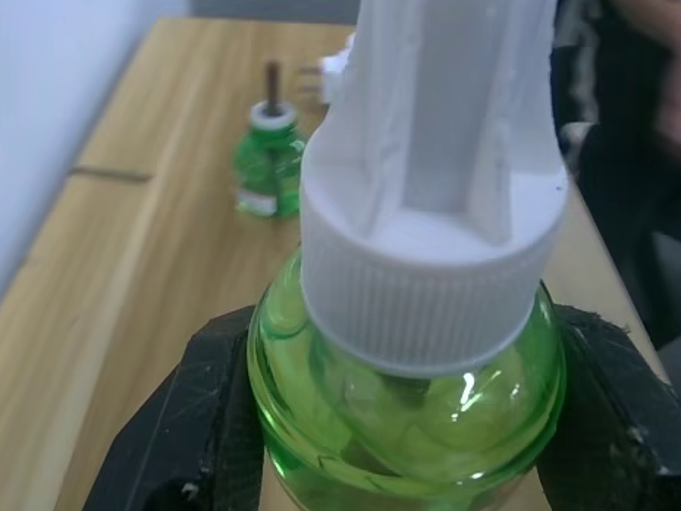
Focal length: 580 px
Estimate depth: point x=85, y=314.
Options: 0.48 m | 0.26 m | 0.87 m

0.26 m

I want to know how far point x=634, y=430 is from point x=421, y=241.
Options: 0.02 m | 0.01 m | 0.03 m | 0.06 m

0.03 m

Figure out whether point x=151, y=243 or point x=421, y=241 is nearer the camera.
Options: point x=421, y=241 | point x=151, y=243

point x=421, y=241

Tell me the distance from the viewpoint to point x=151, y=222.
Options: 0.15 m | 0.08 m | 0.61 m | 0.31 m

0.31 m

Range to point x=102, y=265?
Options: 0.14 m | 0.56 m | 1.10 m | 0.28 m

0.28 m

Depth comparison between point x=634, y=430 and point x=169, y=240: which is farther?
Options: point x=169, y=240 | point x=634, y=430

point x=169, y=240

